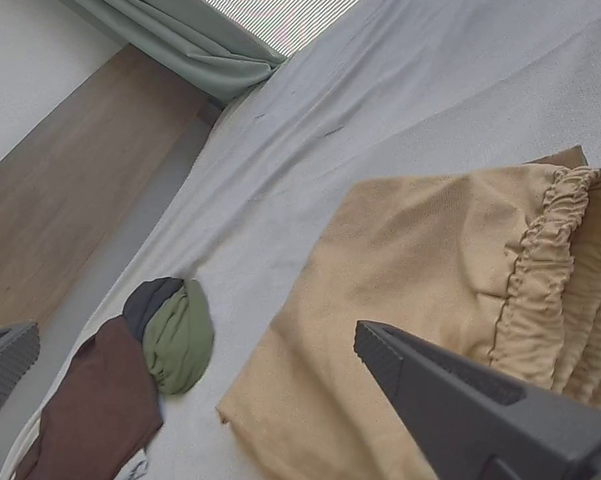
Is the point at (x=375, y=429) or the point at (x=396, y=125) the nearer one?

the point at (x=375, y=429)

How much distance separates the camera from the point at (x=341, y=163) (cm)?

approx. 42.9 centimetres

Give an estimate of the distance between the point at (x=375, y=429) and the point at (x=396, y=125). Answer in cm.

approx. 32.1 centimetres

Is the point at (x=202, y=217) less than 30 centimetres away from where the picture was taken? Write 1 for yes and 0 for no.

0

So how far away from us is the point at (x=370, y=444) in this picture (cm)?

approx. 16.1 centimetres

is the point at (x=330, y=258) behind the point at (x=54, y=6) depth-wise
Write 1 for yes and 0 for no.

0

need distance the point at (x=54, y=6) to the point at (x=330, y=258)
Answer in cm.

approx. 144.0 centimetres

